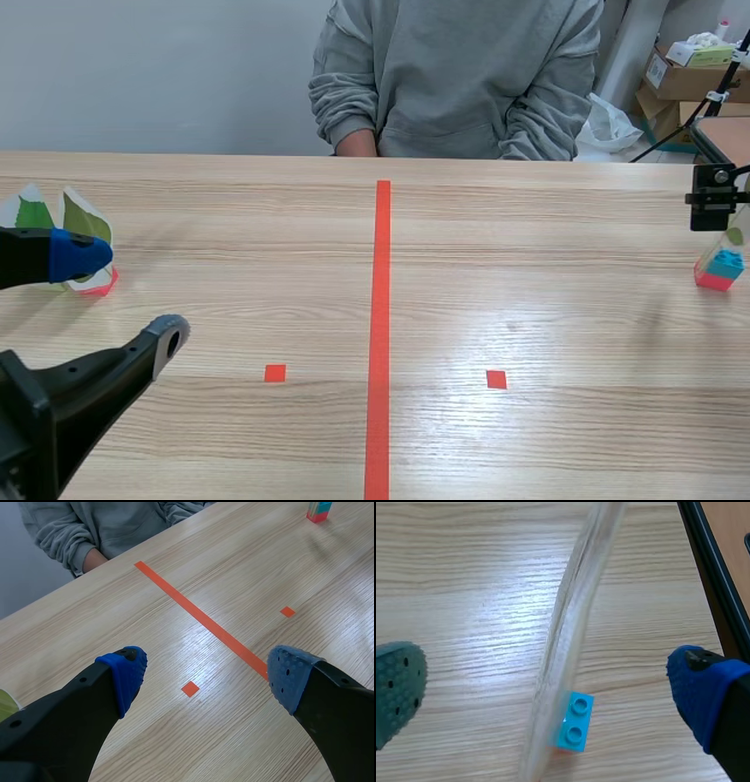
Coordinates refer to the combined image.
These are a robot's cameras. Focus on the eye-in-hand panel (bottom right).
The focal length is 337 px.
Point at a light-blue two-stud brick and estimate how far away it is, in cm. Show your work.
Position in the image: (575, 723)
Opposite edges: (568, 749), (579, 693)
Size in pixels = √((579 − 568)² + (749 − 693)²) = 57 px
Real size ≈ 3.2 cm
Distance from the camera = focal length × real size ÷ size in pixels = 337 × 3.2 ÷ 57 = 18.9 cm
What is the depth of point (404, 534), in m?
0.25
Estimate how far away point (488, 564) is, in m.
0.26
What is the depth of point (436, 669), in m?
0.22
